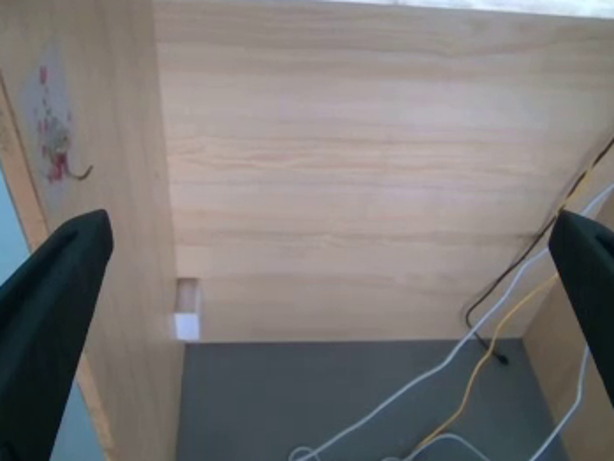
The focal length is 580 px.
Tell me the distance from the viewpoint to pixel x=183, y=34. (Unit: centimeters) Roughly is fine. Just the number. 76
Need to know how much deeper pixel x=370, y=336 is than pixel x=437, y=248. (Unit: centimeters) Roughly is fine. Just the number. 17
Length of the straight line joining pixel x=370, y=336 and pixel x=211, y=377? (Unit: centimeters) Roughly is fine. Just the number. 34
